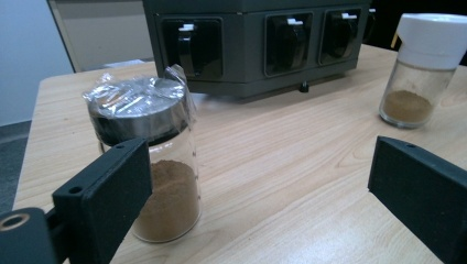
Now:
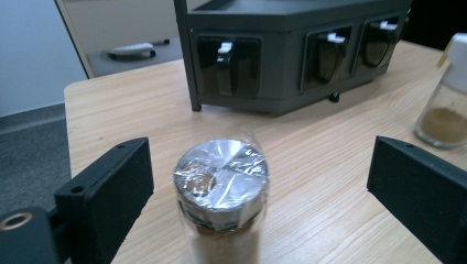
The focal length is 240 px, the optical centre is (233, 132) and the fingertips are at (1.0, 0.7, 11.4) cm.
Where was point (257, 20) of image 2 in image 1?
[216, 1]
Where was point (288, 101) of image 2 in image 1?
[253, 85]
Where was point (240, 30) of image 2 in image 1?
[201, 12]
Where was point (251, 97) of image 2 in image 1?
[216, 80]
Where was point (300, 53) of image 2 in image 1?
[261, 36]
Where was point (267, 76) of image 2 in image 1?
[230, 58]
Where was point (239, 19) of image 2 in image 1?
[200, 1]
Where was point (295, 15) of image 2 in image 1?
out of view
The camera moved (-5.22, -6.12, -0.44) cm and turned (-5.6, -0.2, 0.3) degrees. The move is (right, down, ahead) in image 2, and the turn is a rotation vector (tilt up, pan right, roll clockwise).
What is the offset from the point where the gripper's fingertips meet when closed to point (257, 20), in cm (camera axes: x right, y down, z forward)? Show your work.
Match in image 1: (216, 1)
Lens distortion: small
With the camera's turn undone = (216, 1) rotated by (5.6, 0.2, -0.3) degrees = (215, -31)
Shift in y = -31 − 20 = -51 px
Pixels from centre = -31 − 132 = -163 px
Depth = (focal length × move down − pixels from centre × move ahead) ÷ shift = (240 × (-6.12) − (-163) × (-0.44)) ÷ (-51) = (-1468.8 − 71.72) ÷ (-51) = -1540.52 ÷ (-51) = 30.2 cm
Right of the camera = (x − centre x) × depth ÷ focal length = (257 − 233) × 30.2 ÷ 240 = 3.0 cm
Down from the camera = (y − centre y) × depth ÷ focal length = (20 − 132) × 30.2 ÷ 240 = -14.1 cm
Offset = (right, down, depth) − fingertips = (3.0, -14.1, 30.2) − (1.0, 0.7, 11.4) = (2.0, -14.8, 18.8) cm
Between the fingers? no
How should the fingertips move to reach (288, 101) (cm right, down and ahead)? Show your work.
Match in image 1: (253, 85)
Lens distortion: small
With the camera's turn undone = (253, 85) rotated by (5.6, 0.2, -0.3) degrees = (254, 60)
Shift in y = 60 − 101 = -41 px
Pixels from centre = 60 − 132 = -72 px
Depth = (focal length × move down − pixels from centre × move ahead) ÷ shift = (240 × (-6.12) − (-72) × (-0.44)) ÷ (-41) = (-1468.8 − 31.68) ÷ (-41) = -1500.48 ÷ (-41) = 36.6 cm
Right of the camera = (x − centre x) × depth ÷ focal length = (288 − 233) × 36.6 ÷ 240 = 8.4 cm
Down from the camera = (y − centre y) × depth ÷ focal length = (101 − 132) × 36.6 ÷ 240 = -4.7 cm
Offset = (right, down, depth) − fingertips = (8.4, -4.7, 36.6) − (1.0, 0.7, 11.4) = (7.4, -5.4, 25.2) cm
Between the fingers? no
